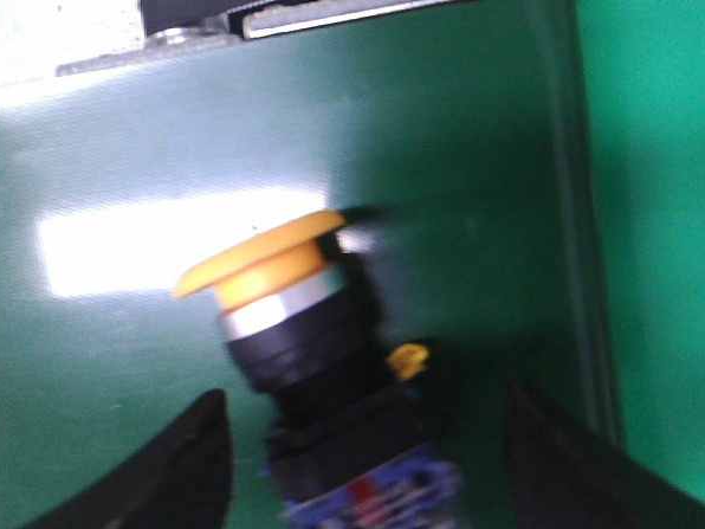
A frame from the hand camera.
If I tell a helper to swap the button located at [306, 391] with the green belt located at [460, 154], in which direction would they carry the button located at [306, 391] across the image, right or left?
right
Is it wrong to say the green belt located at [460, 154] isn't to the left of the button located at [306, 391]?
no
